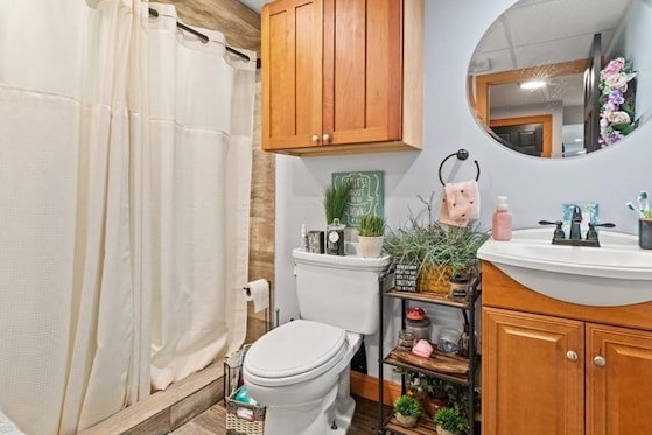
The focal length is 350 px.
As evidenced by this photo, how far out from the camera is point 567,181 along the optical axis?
1435 millimetres

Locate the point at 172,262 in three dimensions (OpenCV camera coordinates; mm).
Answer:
(-836, 250, 1941)

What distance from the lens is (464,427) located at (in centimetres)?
143

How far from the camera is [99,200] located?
1.58 m

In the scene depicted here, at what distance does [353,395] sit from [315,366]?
2.58ft

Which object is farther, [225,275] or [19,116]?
[225,275]

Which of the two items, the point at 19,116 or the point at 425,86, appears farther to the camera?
the point at 425,86

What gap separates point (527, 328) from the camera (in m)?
1.13

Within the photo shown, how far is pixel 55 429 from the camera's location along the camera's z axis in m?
1.45

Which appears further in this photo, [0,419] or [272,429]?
[272,429]

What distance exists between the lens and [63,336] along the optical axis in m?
1.47

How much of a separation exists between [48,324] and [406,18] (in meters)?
1.96

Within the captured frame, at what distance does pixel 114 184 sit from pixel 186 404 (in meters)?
1.12

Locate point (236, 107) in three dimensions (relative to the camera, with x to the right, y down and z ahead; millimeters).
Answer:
(-580, -712, 2311)

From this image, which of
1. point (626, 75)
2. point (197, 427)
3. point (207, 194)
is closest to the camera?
point (626, 75)

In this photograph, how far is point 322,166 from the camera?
6.86ft

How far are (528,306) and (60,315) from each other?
1.79 m

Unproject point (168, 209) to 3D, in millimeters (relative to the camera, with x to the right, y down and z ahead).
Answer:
(-833, -42, 1898)

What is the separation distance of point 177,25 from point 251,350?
1.75 meters

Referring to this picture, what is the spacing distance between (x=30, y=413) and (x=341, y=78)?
1874mm

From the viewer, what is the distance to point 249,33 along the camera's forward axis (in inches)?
87.5

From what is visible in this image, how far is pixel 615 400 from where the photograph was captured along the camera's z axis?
3.24 feet

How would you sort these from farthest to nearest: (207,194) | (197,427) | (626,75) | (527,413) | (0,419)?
(207,194), (197,427), (626,75), (527,413), (0,419)
